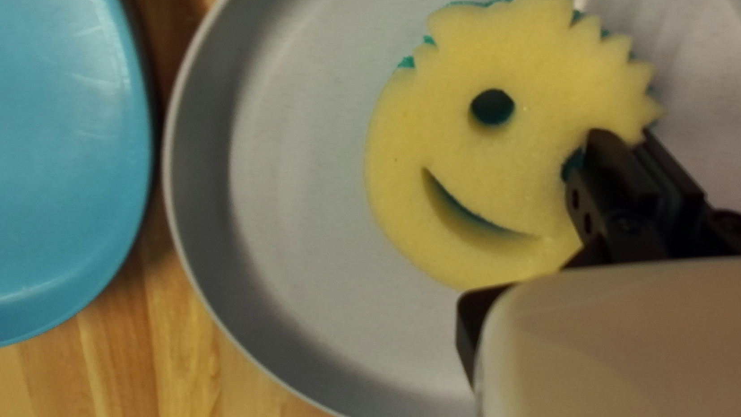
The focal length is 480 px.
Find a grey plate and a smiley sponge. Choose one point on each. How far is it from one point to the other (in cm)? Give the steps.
Grey plate: at (336, 315), depth ≈ 22.8 cm
Smiley sponge: at (515, 80), depth ≈ 14.6 cm
Difference in the image plane ≈ 12.0 cm
Depth difference = 22.8 - 14.6 = 8.2 cm
Straight-line distance = sqrt(difference in the image plane^2 + depth difference^2) = sqrt(12.0^2 + 8.2^2) = 14.5 cm
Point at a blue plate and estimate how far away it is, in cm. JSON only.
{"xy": [76, 120], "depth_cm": 18.9}
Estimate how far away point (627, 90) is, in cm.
14.3
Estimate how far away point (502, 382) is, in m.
0.065
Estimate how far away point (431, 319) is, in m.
0.228
